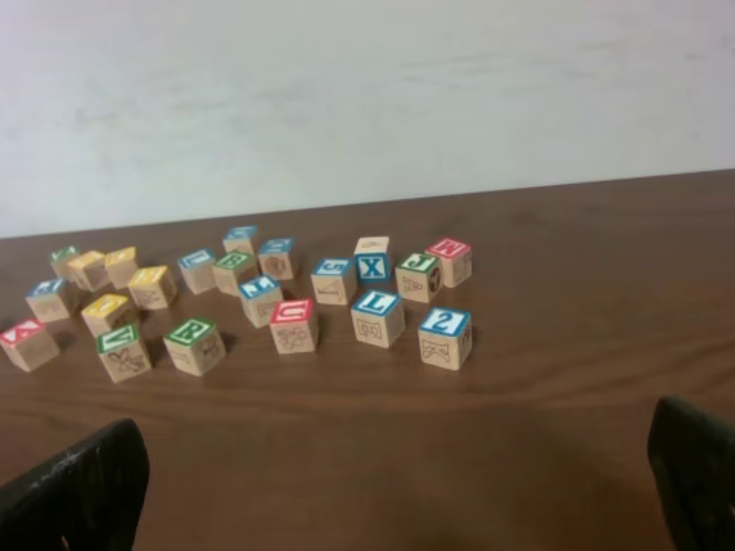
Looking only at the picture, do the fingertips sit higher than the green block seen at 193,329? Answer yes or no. No.
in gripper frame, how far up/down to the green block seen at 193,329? Down by 0.13 meters.
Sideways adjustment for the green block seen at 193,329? Left by 0.15 meters.
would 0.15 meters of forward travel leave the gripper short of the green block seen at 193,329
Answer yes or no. Yes.
